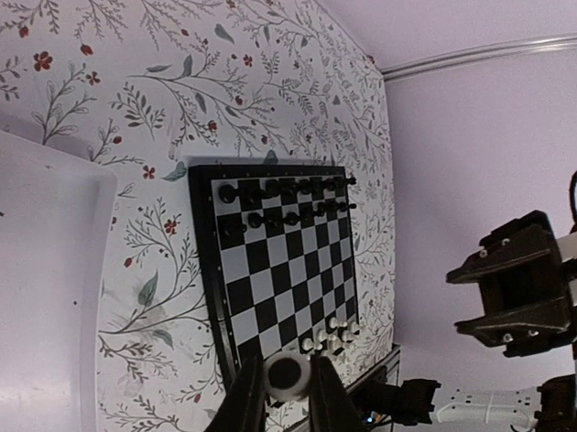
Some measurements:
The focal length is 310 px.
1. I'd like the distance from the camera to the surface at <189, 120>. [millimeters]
about 274 mm
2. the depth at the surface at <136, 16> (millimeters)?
about 223 mm
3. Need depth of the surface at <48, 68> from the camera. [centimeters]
about 16.6 cm
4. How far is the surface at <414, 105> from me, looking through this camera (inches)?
about 29.5 in
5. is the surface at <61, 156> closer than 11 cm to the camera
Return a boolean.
false
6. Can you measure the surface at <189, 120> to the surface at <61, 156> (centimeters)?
about 13.6 cm
